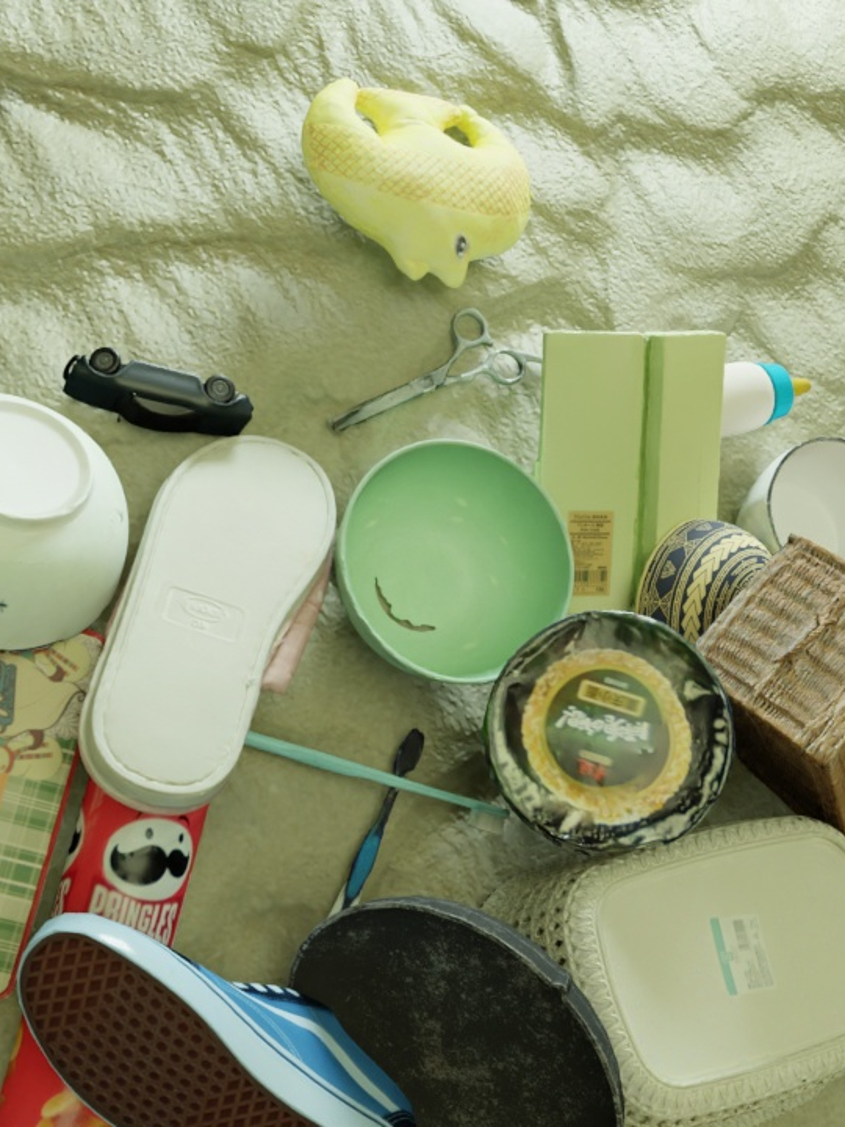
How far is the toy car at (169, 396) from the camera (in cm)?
85.7
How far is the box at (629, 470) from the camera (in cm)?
93.6
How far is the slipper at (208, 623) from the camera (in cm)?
81.0
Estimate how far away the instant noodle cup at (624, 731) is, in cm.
84.4
